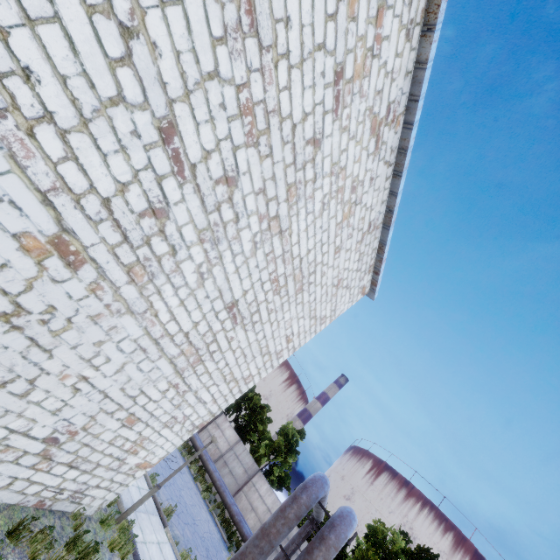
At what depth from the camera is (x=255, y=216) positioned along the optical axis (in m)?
5.46

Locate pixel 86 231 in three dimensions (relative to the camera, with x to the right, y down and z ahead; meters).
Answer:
(-2.56, -0.64, 3.71)

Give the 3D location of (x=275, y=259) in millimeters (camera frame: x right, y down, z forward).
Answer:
(-112, -479, 6520)

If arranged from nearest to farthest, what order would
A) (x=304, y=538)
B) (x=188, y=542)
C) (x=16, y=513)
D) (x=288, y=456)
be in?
(x=16, y=513)
(x=188, y=542)
(x=304, y=538)
(x=288, y=456)

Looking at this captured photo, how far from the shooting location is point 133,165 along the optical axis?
3656 mm

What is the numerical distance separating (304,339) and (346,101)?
7134 mm

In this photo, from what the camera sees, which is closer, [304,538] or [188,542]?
[188,542]

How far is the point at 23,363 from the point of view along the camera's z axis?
4078mm

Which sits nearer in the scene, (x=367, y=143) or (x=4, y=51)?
(x=4, y=51)

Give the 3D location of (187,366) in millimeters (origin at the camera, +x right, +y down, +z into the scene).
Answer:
(-2148, 2006, 6516)

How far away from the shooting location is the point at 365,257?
955cm

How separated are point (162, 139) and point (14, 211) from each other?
188 centimetres

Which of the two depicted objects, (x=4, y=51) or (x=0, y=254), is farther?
(x=0, y=254)

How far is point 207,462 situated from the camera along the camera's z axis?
20359mm

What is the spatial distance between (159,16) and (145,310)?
4.05 metres

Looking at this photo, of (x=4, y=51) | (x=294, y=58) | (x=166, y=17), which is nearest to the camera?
(x=4, y=51)

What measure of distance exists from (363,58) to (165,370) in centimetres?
732

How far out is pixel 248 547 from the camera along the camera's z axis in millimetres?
6941

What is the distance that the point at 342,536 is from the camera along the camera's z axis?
6.95m

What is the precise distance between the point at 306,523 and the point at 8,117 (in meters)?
21.0

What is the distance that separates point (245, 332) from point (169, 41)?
228 inches

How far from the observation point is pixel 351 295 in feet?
34.4

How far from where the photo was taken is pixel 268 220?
571 centimetres
